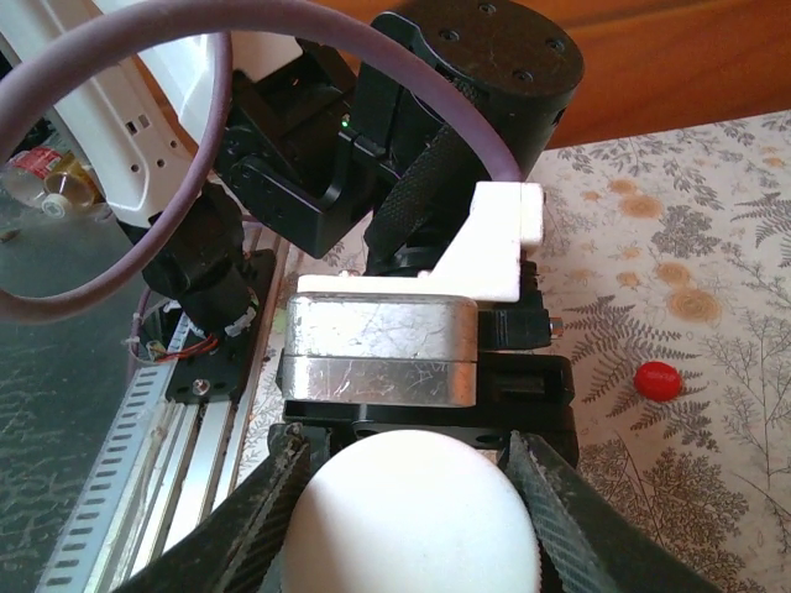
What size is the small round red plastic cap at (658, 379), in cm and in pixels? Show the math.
True span: about 2.9 cm
Edges: (658, 362), (658, 400)
Apparent span = 400 - 362 = 38 px
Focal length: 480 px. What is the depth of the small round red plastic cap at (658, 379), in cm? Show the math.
Depth = focal length * true span / apparent span = 480 * 2.9 / 38 = 36.6 cm
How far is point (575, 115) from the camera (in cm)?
66.5
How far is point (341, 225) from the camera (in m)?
0.23
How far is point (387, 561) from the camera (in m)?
0.07
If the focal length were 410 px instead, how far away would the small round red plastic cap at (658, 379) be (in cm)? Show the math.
Depth = focal length * true span / apparent span = 410 * 2.9 / 38 = 31.3 cm
